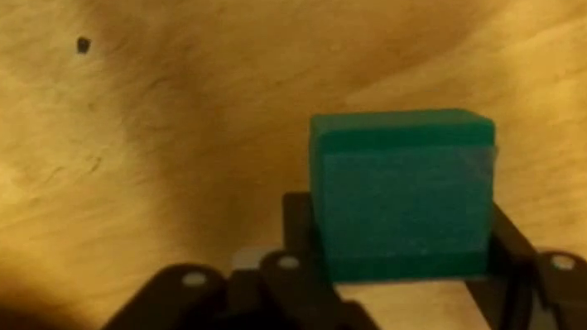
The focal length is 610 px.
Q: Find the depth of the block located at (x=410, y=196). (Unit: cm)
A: 14
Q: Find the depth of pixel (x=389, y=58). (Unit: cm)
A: 21
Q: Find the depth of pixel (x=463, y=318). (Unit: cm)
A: 23
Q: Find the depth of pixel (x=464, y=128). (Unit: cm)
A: 14
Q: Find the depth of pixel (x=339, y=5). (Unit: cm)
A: 21
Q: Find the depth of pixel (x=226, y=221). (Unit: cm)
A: 22
